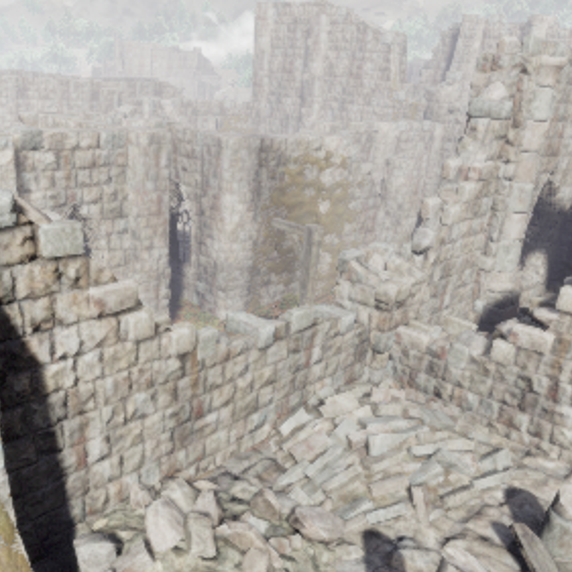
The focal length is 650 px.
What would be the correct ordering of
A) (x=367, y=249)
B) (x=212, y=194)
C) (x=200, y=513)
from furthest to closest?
(x=212, y=194)
(x=367, y=249)
(x=200, y=513)

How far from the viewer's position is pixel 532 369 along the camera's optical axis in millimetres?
11922

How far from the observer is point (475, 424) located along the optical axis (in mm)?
12745

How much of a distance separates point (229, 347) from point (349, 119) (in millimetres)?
35521

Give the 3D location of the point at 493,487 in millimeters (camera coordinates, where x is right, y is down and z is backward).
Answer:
(3473, 3406, -10748)

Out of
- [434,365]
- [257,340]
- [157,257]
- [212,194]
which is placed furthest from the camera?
[212,194]

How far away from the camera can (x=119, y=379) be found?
8.55m

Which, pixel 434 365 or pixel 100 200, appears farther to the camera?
pixel 100 200

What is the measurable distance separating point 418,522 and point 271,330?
12.6ft

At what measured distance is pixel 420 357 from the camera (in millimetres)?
13451

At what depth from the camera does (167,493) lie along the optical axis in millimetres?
8668

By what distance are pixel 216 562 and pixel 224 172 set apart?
52.7ft

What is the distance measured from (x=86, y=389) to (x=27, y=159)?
1043 cm

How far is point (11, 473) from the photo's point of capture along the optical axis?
7433 millimetres

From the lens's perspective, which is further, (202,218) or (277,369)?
(202,218)

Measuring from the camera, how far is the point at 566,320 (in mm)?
11442

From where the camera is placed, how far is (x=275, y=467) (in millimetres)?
10858

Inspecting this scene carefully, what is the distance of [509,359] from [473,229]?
4650 millimetres

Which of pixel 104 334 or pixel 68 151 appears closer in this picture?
pixel 104 334

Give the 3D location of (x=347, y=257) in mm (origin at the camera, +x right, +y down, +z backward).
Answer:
(1209, -495, -13731)

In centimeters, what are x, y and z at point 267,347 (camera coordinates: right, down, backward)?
(-33, 107, -1098)

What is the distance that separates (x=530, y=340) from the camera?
11.8 meters

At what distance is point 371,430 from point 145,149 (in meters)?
11.7
